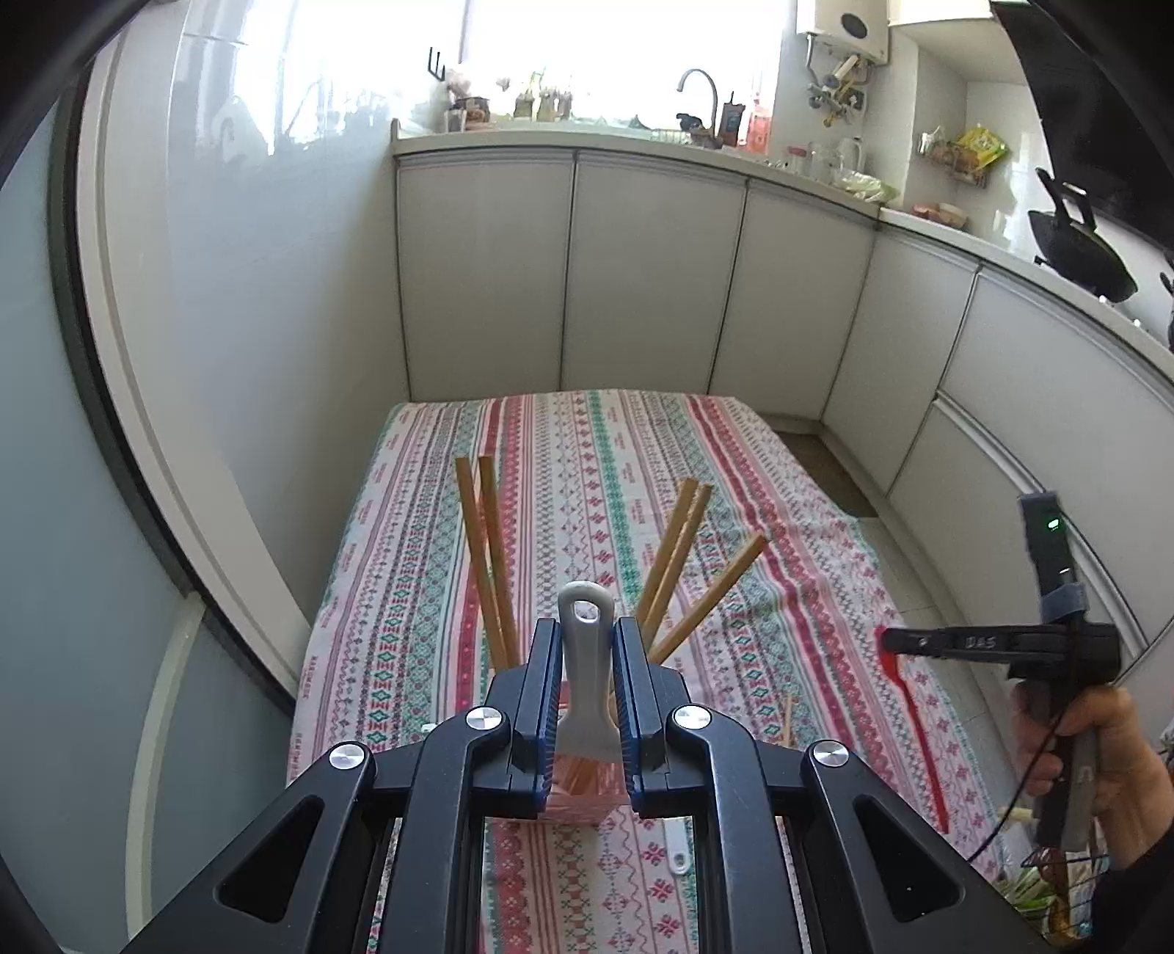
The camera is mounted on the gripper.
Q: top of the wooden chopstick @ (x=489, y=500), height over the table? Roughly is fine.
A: Roughly 8 inches
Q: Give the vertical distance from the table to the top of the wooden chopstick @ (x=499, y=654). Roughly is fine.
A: Roughly 8 inches
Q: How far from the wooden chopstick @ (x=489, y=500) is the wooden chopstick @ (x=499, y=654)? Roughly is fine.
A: Roughly 3 inches
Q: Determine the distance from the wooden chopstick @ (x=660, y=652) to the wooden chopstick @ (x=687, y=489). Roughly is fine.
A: Roughly 3 inches
